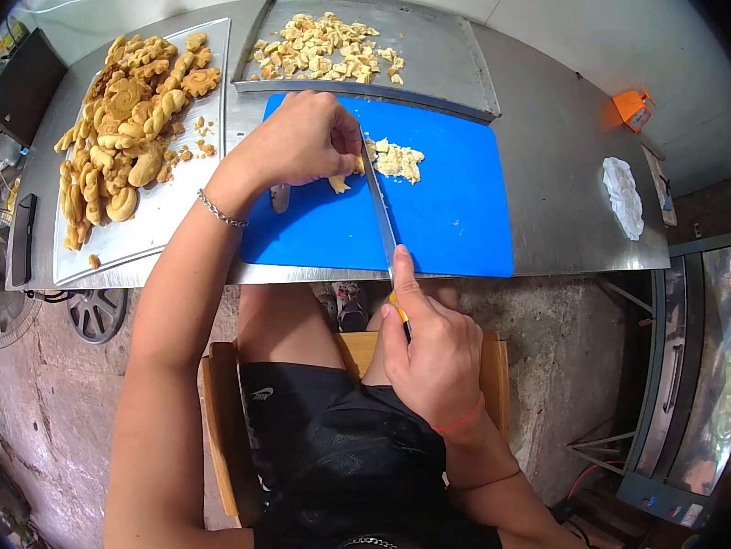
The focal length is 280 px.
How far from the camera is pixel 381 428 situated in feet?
1.27

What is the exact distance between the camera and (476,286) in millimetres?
1203

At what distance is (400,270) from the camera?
0.26 meters

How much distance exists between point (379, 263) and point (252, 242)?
0.14 metres

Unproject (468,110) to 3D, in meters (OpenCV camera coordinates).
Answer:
(0.160, -0.249, 0.357)

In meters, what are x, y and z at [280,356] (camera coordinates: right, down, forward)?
(-0.144, 0.140, 0.451)

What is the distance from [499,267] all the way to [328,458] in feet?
1.16

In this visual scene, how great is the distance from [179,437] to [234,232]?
7.94 inches

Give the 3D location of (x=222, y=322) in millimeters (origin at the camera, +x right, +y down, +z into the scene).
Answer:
(-558, 186, 988)

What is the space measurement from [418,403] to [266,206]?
25.6 cm

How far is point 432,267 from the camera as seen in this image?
12.79 inches

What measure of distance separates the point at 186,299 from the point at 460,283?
111.6 centimetres

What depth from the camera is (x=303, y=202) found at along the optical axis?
30.4cm

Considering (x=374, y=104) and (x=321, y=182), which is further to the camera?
(x=374, y=104)

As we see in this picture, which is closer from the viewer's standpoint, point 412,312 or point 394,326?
point 412,312

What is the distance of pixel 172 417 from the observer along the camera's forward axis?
0.19 m

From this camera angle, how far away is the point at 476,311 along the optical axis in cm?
121.8

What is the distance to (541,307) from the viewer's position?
1.29 meters

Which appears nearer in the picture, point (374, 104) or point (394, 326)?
point (394, 326)

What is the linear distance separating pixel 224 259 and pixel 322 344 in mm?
302

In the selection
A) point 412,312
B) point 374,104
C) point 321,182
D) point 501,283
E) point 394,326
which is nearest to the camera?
point 412,312

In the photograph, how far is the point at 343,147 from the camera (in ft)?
0.99

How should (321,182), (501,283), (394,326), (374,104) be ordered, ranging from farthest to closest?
1. (501,283)
2. (374,104)
3. (321,182)
4. (394,326)
